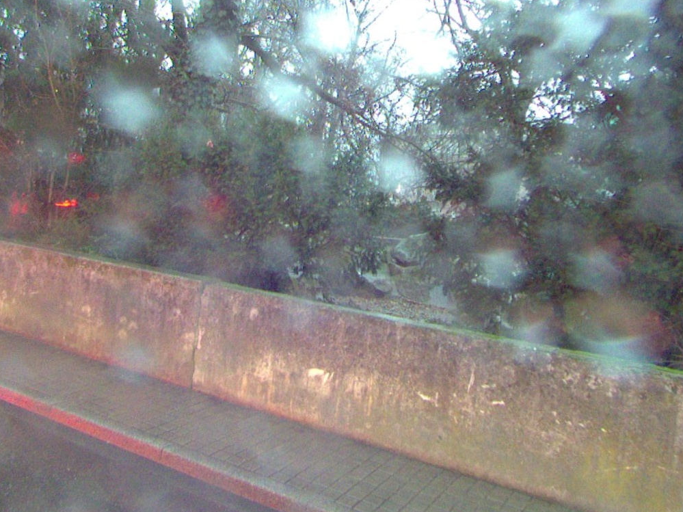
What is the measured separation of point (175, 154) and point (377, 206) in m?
1.96

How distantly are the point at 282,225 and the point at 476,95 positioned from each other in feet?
6.62

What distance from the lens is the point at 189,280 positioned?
6231mm

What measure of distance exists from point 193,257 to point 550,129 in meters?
3.36

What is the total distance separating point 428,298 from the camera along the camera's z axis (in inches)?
744

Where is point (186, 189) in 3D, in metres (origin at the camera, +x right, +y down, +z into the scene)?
(-1.54, -0.64, 6.57)

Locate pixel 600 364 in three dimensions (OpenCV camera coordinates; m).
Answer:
(2.08, 0.83, 5.59)

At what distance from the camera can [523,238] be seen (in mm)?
5806

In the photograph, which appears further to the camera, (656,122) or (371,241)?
(371,241)

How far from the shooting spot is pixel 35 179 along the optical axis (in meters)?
8.17

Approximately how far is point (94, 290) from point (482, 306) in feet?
10.8

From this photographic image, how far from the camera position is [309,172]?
6027mm

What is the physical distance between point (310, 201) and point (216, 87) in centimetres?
252

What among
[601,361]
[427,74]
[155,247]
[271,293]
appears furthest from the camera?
[155,247]

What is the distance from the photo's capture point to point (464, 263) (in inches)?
231

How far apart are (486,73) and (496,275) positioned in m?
1.76

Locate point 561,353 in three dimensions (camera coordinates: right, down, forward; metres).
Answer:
(1.78, 0.76, 5.64)

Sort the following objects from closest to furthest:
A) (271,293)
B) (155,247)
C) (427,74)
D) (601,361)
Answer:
(601,361)
(427,74)
(271,293)
(155,247)

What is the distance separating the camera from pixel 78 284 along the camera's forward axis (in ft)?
18.7

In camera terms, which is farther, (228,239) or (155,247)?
(155,247)

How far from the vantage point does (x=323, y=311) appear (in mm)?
6272

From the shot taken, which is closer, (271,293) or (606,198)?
(606,198)

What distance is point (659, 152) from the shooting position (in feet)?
18.0
